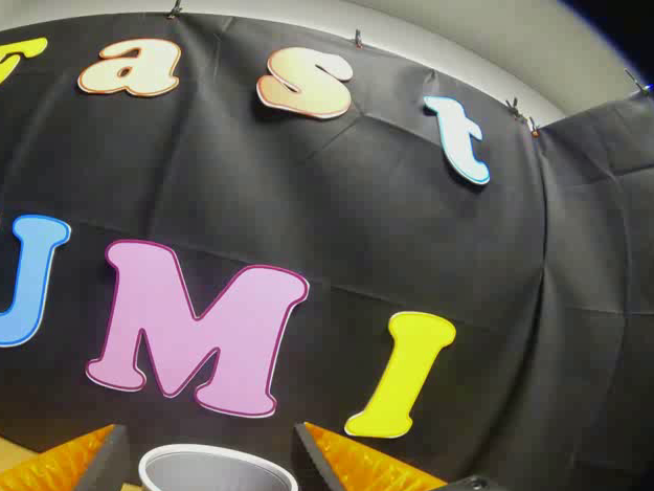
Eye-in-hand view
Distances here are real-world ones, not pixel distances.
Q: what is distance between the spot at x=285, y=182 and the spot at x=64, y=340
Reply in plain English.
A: Best guess: 0.53 metres.
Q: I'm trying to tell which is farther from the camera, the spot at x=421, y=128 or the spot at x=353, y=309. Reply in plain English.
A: The spot at x=421, y=128.
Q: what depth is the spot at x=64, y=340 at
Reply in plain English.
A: The depth is 0.44 metres.
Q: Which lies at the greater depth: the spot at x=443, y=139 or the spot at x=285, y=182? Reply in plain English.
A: Probably the spot at x=443, y=139.
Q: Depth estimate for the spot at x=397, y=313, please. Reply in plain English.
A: The depth is 0.62 metres.
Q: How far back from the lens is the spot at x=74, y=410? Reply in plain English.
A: Depth: 0.43 metres.
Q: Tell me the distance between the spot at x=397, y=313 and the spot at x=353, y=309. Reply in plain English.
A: 0.09 metres or so.
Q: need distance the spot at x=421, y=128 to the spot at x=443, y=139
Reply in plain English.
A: Roughly 0.06 metres.
